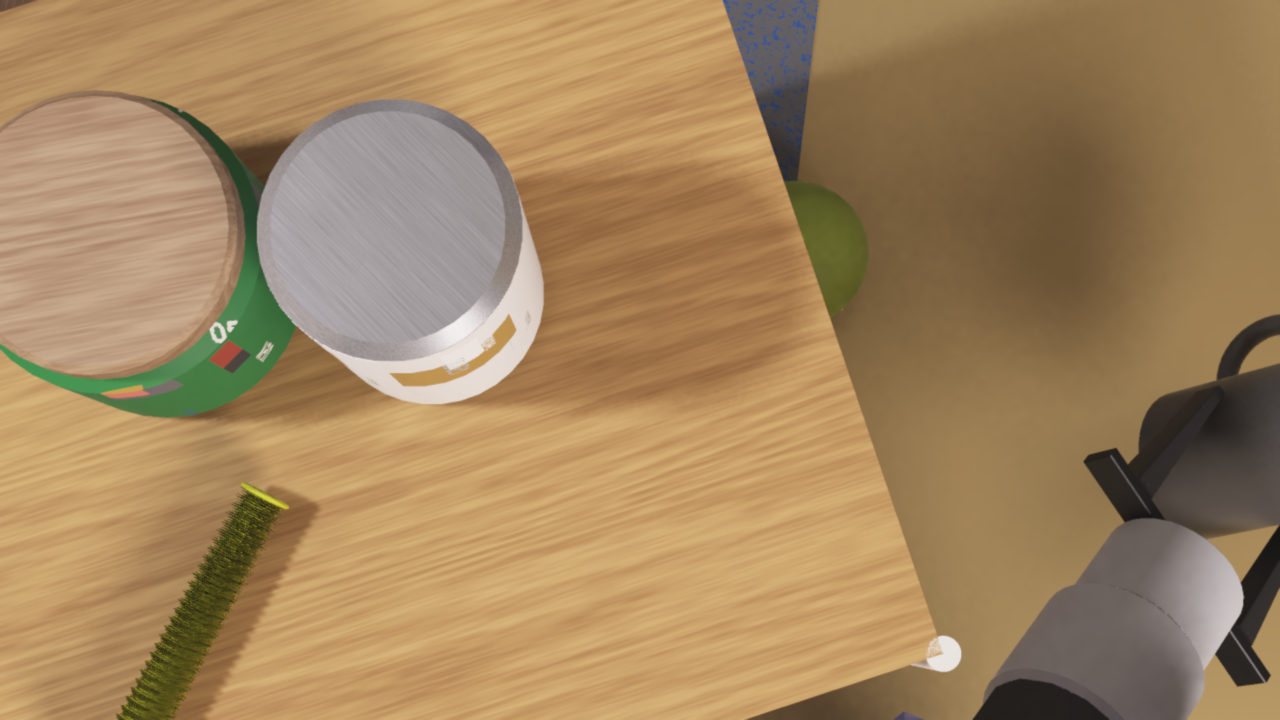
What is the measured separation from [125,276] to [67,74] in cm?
13.3

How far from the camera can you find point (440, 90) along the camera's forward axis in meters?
0.669

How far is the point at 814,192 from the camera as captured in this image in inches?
43.25

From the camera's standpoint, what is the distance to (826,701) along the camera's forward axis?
1.129m

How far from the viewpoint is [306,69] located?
670 mm

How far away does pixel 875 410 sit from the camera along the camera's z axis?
114.6 centimetres

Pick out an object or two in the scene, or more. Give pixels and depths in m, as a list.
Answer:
- jar [132, 256]: 0.564 m

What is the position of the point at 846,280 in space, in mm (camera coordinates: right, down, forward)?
(103, -40, 1094)

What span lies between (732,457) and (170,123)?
0.195 meters

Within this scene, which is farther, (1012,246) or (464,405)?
(1012,246)

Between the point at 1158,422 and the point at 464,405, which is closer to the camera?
the point at 464,405

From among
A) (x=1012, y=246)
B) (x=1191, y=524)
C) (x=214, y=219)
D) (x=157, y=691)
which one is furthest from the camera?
(x=1012, y=246)

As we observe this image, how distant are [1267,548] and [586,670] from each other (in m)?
0.459

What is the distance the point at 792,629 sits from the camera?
651mm

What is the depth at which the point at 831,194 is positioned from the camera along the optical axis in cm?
110.4

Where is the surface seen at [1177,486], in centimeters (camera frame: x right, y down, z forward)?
(24.4, 5.7, 99.8)

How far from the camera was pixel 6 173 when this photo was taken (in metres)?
0.566

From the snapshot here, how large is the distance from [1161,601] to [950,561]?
0.244 meters
